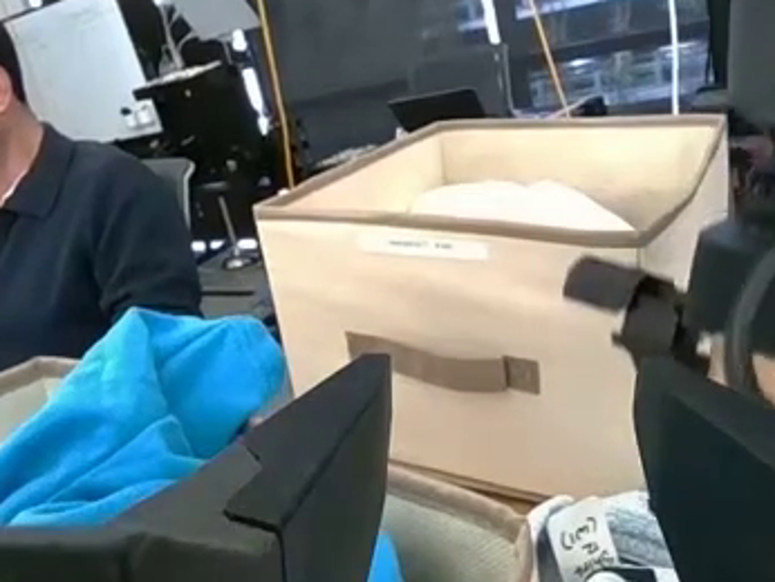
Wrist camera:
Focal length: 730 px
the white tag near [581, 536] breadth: 3.1 centimeters
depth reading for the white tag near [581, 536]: 39.4 centimeters
